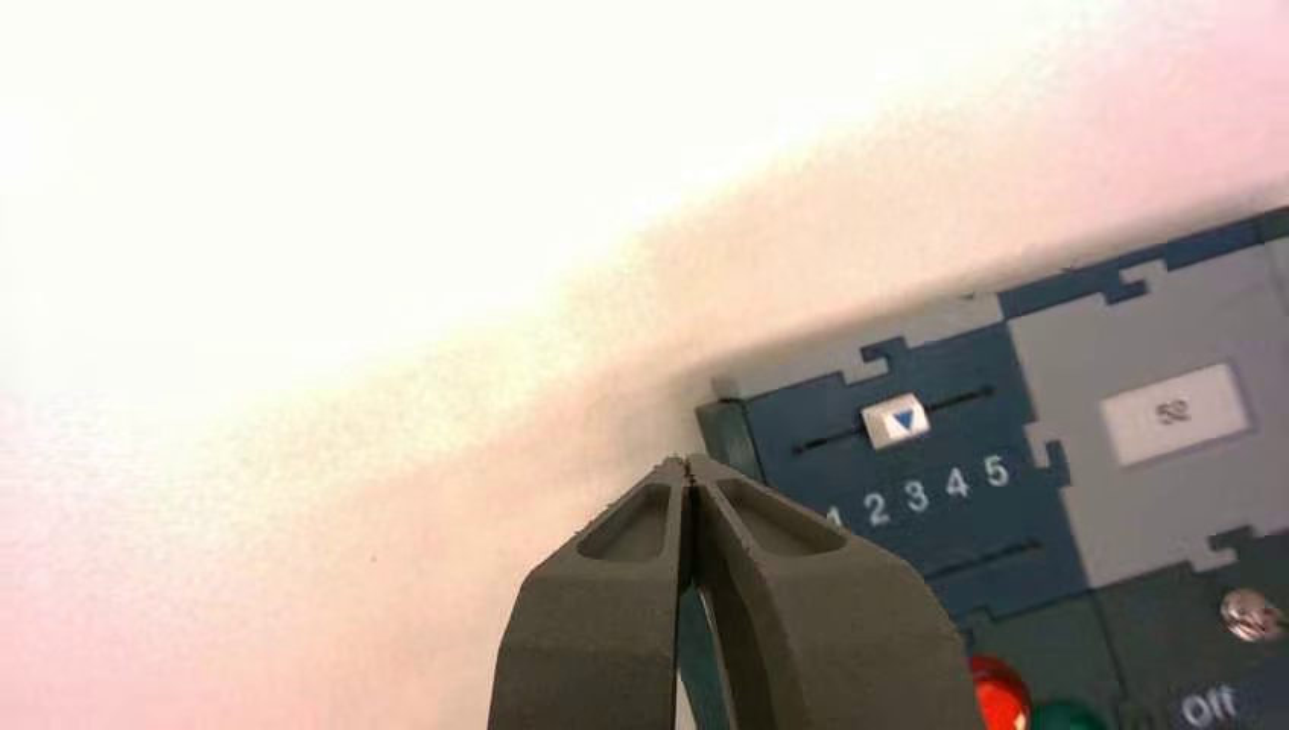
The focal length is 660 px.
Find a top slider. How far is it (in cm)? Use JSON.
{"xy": [896, 423], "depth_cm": 22.4}
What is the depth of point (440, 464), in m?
0.313
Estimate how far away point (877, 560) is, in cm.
8.5
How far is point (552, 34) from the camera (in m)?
0.324
